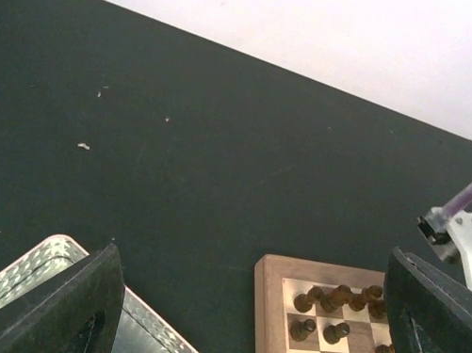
Operator: Distance the end effector must still advance to draw even with the board near <282, 278> (cm)?
Robot: roughly 19.4 cm
Operator: how far the metal tray near <145, 344> from gripper fingers
I need it in cm.
Robot: roughly 25.2 cm
Operator: Say how far the tool tip is from the dark pawn near <333, 334>. I need it in cm.
Robot: roughly 28.1 cm
